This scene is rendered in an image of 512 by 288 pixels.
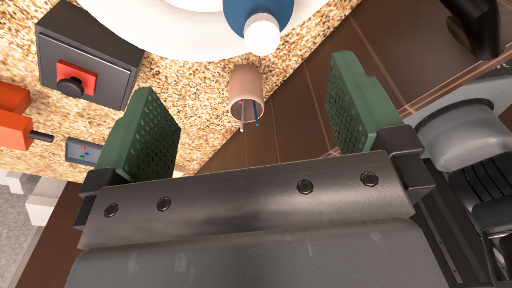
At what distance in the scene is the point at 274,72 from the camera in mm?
516

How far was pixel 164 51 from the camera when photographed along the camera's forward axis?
36.4 centimetres

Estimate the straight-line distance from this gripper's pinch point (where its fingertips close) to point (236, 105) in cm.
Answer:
38.7

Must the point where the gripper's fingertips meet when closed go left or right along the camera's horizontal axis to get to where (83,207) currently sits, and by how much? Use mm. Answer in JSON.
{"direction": "left", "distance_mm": 57}

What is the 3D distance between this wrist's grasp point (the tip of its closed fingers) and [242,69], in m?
0.376

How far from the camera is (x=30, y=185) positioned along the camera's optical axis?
1.914 metres

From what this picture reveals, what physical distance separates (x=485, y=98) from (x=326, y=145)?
1.255 ft

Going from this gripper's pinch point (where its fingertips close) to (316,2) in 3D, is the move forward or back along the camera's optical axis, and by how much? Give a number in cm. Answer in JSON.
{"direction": "forward", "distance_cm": 19.0}

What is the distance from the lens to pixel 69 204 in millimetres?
998

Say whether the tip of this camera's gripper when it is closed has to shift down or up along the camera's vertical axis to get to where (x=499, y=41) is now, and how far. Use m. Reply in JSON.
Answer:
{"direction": "up", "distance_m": 0.063}

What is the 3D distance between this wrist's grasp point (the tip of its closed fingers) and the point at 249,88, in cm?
32.7

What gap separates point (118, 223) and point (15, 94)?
2.227ft

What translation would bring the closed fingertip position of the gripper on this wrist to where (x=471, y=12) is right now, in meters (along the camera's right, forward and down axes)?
(0.164, 0.032, -0.068)

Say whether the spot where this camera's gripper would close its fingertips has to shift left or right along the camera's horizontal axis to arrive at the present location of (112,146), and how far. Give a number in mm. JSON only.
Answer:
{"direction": "left", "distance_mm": 55}

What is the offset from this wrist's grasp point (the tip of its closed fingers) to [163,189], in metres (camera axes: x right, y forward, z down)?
(-0.023, -0.057, 0.042)

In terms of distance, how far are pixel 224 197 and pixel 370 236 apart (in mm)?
40

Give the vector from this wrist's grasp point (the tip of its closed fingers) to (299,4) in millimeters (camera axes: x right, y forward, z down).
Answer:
(73, 205, -184)

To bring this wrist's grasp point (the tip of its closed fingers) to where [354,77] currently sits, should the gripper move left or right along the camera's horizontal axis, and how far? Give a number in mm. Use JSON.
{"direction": "right", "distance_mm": 49}

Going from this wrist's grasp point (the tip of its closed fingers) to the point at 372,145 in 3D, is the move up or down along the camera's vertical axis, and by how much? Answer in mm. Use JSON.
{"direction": "down", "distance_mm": 28}

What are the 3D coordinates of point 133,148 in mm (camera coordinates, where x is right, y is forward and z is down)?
(-53, 96, 2)
